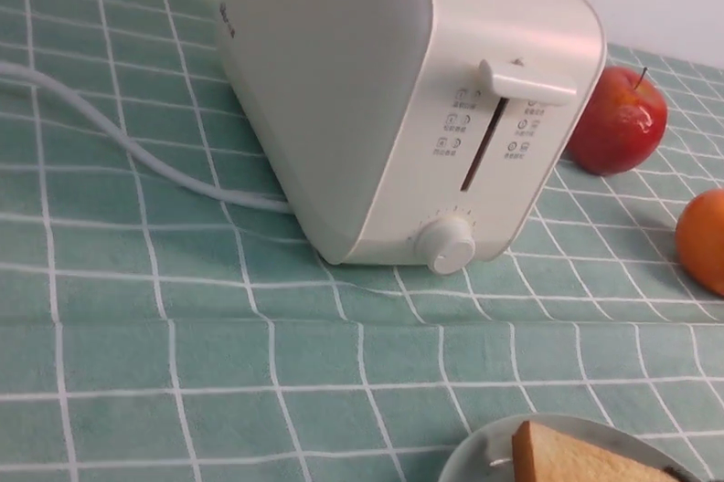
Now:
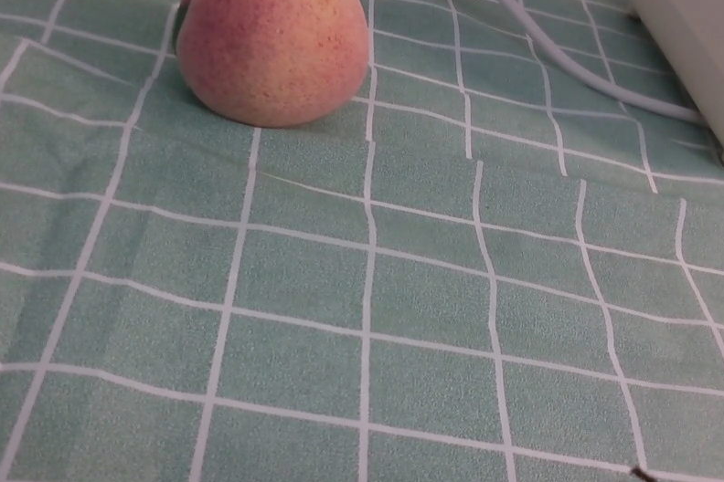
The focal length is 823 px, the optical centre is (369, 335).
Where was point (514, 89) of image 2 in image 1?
[108, 209]
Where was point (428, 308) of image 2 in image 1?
out of view
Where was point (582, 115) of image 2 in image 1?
[181, 229]
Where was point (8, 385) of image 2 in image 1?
out of view
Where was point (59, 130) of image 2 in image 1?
out of view
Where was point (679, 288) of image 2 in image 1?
[272, 418]
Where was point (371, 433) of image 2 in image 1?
out of view
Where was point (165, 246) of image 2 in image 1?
out of view
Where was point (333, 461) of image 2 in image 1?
out of view
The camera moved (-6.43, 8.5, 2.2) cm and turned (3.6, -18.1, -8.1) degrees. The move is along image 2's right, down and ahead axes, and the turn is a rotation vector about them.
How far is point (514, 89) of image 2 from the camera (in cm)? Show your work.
In image 1: (108, 209)
Lens distortion: small
With the camera's turn undone = (108, 209) rotated by (-3.6, 18.1, 8.1) degrees = (392, 250)
Disparity in y = 250 - 89 = 161 px
Pixels from centre = 250 - 335 = -85 px
Depth = (focal length * move down - pixels from centre * move ahead) / disparity = (823 * 8.5 - (-85) * 2.2) / 161 = (6995.5 - (-187)) / 161 = 7182.5 / 161 = 44.6 cm
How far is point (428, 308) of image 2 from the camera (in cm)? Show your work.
In image 1: out of view, so can't triangulate
Estimated depth ≈ 29.7 cm
